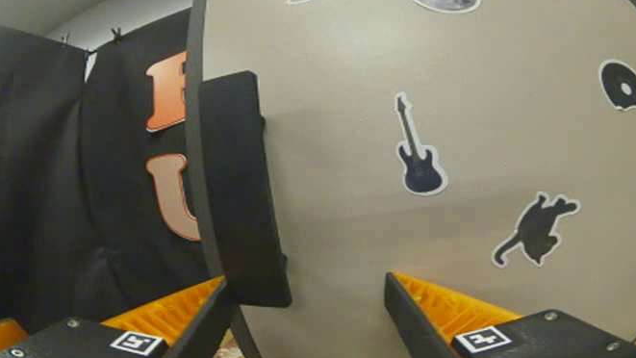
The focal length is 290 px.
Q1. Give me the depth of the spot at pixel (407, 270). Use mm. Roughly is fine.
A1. 151 mm

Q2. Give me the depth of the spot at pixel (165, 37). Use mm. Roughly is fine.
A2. 843 mm

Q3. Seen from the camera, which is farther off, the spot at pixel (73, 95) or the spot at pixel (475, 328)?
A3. The spot at pixel (73, 95)

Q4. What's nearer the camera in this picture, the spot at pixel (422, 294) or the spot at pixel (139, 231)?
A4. The spot at pixel (422, 294)

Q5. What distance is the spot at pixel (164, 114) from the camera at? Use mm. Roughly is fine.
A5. 836 mm

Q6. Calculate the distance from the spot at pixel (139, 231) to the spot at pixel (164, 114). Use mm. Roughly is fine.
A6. 475 mm

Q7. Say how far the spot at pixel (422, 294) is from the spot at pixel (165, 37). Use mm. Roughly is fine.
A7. 1159 mm

